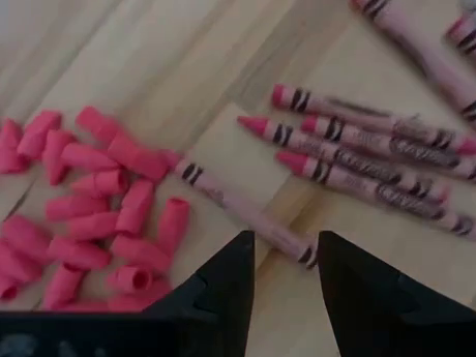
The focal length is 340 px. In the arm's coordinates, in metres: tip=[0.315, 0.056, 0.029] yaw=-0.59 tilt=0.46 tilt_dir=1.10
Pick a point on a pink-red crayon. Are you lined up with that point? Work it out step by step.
Pink-red crayon: pixel (308, 167)
Spot straight below the gripper: (287, 242)
Gap right in the picture ≈ 0.009 m
Gap up in the picture ≈ 0.031 m
Picture right, in the arm's axes = (cos(yaw), sin(yaw)) = (cos(-0.59), sin(-0.59)) = (0.831, -0.556)
Picture up, in the arm's axes = (-sin(yaw), cos(yaw)) = (0.556, 0.831)
Move = gap right * picture right + gap up * picture up = 0.009 * (0.831, -0.556) + 0.031 * (0.556, 0.831) = (0.025, 0.021) m
Goal = tip + move = (0.315, 0.056) + (0.025, 0.021) = (0.340, 0.077) m
Length of the move = sqrt(0.025^2 + 0.021^2) = 0.033 m
Lined up (within 0.02 m)? 0.033 >= 0.02, so no
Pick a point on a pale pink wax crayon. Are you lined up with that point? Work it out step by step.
Pale pink wax crayon: pixel (232, 202)
Spot straight below the gripper: (287, 242)
Gap right in the picture ≈ -0.023 m
Gap up in the picture ≈ 0.017 m
Picture right, in the arm's axes = (cos(yaw), sin(yaw)) = (cos(-0.59), sin(-0.59)) = (0.831, -0.556)
Picture up, in the arm's axes = (-sin(yaw), cos(yaw)) = (0.556, 0.831)
Move = gap right * picture right + gap up * picture up = -0.023 * (0.831, -0.556) + 0.017 * (0.556, 0.831) = (-0.010, 0.027) m
Goal = tip + move = (0.315, 0.056) + (-0.010, 0.027) = (0.305, 0.083) m
Length of the move = sqrt((-0.010)^2 + 0.027^2) = 0.029 m
Lined up (within 0.02 m)? 0.029 >= 0.02, so no
